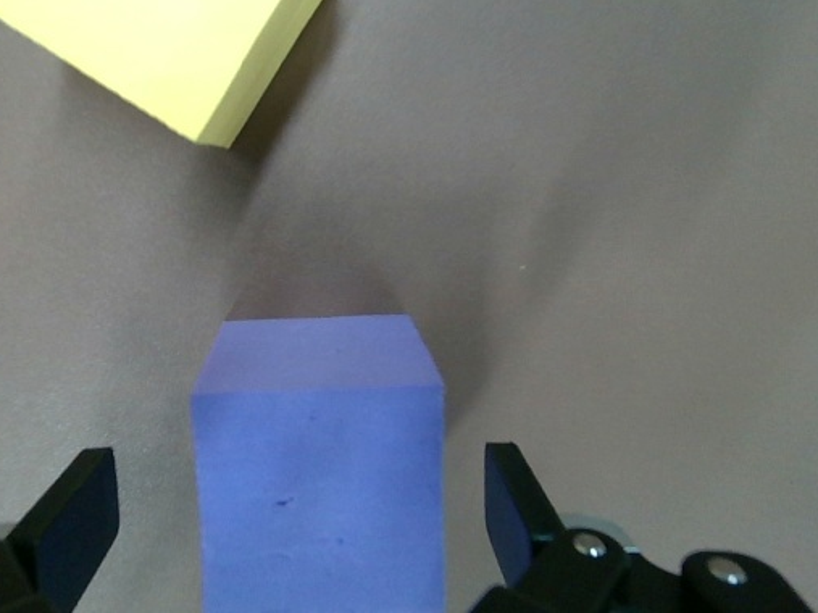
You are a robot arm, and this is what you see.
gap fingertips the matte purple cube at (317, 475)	0.022 m
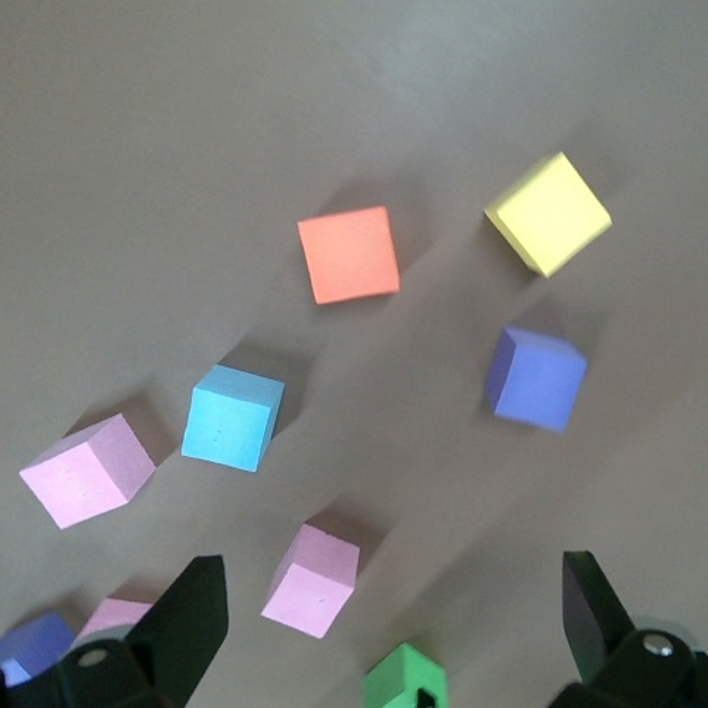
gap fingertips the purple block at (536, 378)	0.300 m
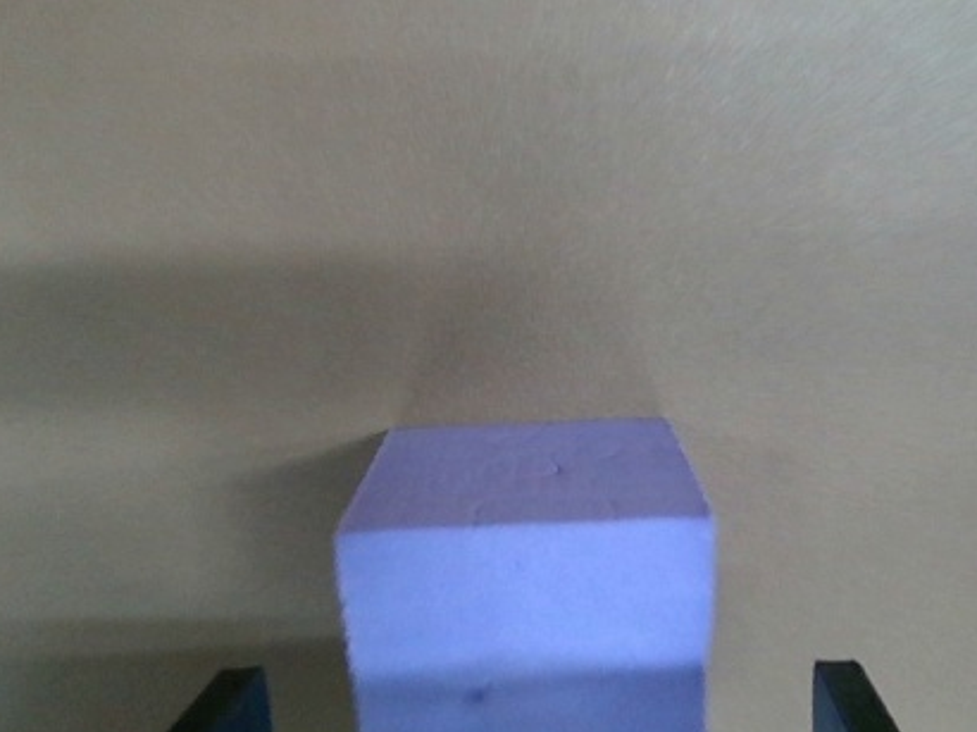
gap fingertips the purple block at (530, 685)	0.021 m
